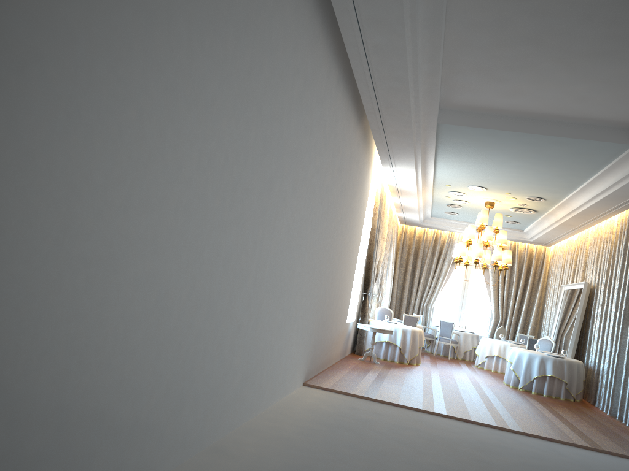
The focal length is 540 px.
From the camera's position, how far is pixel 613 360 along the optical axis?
1064cm

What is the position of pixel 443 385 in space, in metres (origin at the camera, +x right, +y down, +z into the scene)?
(2.43, 2.83, 10.26)

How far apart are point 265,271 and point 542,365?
864cm

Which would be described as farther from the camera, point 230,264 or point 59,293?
point 230,264

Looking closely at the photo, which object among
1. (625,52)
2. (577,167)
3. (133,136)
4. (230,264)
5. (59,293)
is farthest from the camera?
(577,167)

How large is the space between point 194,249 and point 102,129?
1.28m

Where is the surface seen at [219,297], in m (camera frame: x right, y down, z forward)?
(-0.72, 0.47, 4.15)

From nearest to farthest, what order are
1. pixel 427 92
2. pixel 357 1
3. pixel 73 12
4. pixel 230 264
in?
pixel 73 12 → pixel 230 264 → pixel 357 1 → pixel 427 92

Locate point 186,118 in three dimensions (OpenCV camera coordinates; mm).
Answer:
(-750, -685, 3190)

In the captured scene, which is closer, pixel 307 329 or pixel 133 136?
pixel 133 136

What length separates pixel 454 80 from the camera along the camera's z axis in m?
7.58

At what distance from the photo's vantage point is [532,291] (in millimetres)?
18083

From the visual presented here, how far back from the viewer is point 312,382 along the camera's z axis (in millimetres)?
7985

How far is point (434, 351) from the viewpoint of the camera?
16.8 m

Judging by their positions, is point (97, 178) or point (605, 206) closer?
point (97, 178)

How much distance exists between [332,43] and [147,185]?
4089mm

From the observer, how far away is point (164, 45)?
9.29 feet

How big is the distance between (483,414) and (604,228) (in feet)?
23.1

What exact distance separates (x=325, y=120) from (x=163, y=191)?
387cm

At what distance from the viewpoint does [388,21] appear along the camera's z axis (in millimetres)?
5307

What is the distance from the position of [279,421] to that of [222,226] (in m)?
2.59

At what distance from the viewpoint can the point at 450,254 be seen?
18529mm

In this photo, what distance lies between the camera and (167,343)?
341cm
